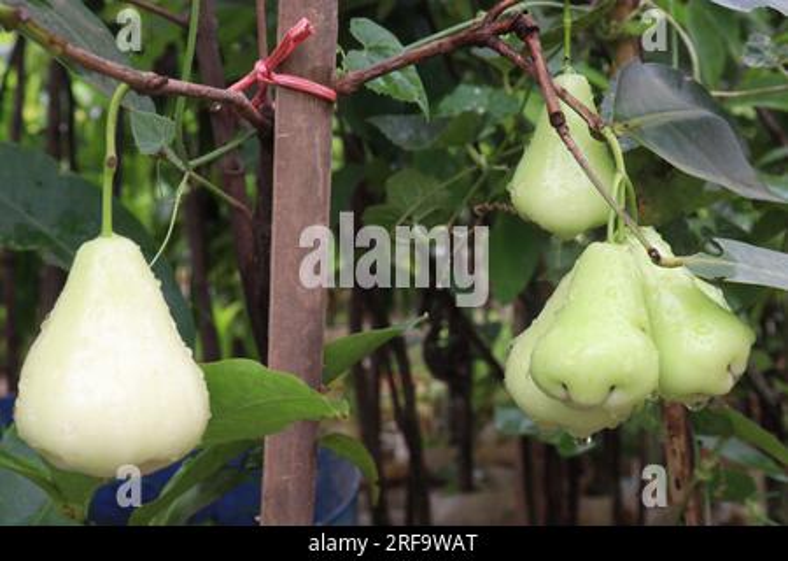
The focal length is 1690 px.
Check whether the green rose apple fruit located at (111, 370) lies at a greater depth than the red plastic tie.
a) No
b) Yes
a
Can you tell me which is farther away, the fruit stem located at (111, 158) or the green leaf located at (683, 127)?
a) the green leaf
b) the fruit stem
a
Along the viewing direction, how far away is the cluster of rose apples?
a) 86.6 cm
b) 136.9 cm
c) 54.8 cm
c
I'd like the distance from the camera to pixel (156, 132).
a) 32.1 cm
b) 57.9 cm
b
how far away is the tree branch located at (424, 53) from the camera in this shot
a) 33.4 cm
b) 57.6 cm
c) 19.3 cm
b
